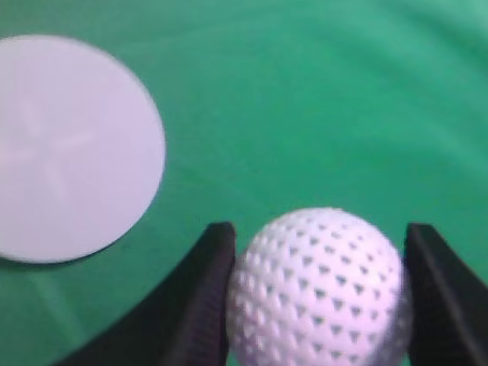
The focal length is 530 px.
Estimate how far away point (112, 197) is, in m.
0.278
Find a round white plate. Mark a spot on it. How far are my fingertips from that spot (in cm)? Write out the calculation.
Where the fingertips would meet: pixel (323, 266), depth ≈ 12.0 cm
Round white plate: pixel (69, 144), depth ≈ 27.6 cm
Forward = object depth - fingertip depth = 27.6 - 12.0 = 15.6 cm
Right of the fingertips ≈ -12.9 cm
Down from the fingertips ≈ -2.3 cm
Straight-line distance = sqrt(forward^2 + right^2 + down^2) = sqrt(15.6^2 + (-12.9)^2 + (-2.3)^2) = 20.4 cm
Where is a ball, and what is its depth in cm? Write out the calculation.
Position in the image: (319, 309)
Edge pixels: (227, 305), (411, 305)
Apparent size = 411 - 227 = 184 px
True size ≈ 3.5 cm
Depth = focal length * true size / apparent size = 530 * 3.5 / 184 = 10.1 cm
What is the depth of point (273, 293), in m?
0.096
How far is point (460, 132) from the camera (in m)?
0.277
